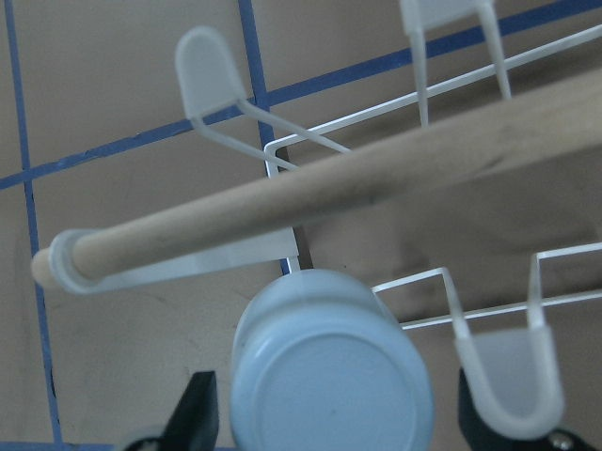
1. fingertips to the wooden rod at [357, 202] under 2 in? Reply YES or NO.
NO
